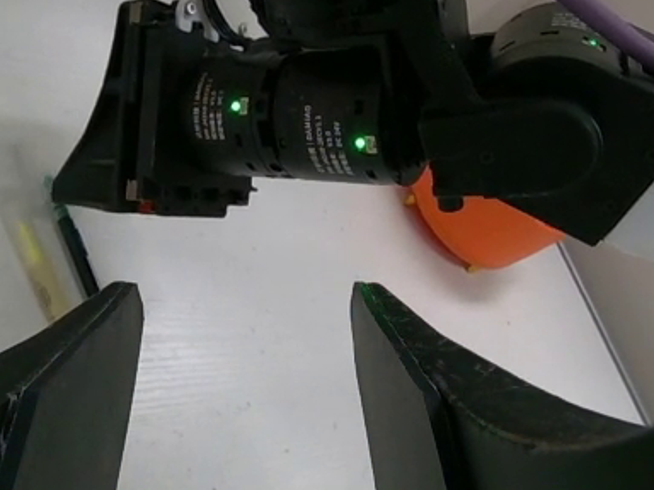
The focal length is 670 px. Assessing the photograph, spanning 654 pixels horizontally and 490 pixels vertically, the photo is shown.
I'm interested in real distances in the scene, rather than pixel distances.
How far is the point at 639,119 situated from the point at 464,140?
2.07 inches

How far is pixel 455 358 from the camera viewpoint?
0.327 ft

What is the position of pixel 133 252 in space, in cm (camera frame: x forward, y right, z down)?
(40.0, -11.8, 0.5)

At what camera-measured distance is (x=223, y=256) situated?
17.64 inches

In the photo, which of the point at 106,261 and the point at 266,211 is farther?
the point at 266,211

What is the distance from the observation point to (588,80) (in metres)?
0.210

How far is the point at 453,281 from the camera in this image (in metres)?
0.623

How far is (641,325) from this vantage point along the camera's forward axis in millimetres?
810

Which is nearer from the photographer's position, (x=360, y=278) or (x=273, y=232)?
(x=273, y=232)

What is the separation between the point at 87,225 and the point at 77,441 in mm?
308

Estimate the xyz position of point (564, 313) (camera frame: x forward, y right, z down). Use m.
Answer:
(0.736, 0.252, 0.073)

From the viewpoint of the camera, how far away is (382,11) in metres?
0.225

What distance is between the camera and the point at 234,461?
0.376 m

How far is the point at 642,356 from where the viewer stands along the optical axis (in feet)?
2.646

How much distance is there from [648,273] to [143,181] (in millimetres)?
690

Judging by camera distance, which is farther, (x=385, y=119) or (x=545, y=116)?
(x=385, y=119)

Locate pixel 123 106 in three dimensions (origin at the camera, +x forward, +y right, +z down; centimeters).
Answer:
(29.7, -9.3, -6.4)

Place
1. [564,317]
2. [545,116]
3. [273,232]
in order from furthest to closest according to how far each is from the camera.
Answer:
[564,317]
[273,232]
[545,116]

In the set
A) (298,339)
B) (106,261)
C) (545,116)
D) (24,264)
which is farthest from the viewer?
(298,339)

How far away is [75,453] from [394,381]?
0.049 m

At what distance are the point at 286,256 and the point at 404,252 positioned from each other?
140 mm

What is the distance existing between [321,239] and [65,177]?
22.8cm

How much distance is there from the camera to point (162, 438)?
0.354m
